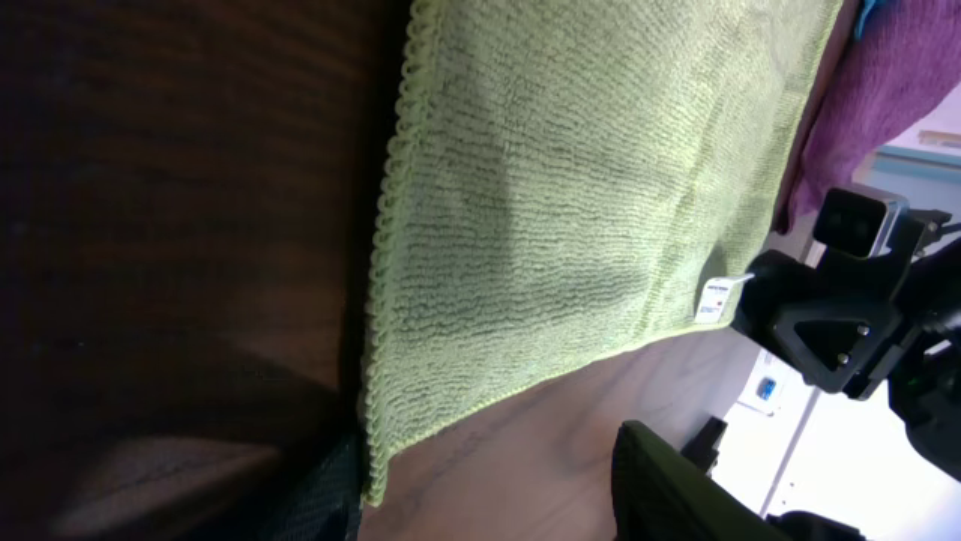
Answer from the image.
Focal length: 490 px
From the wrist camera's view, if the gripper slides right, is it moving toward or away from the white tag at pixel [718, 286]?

Toward

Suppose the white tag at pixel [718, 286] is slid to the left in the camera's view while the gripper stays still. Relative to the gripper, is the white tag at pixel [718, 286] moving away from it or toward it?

Toward it

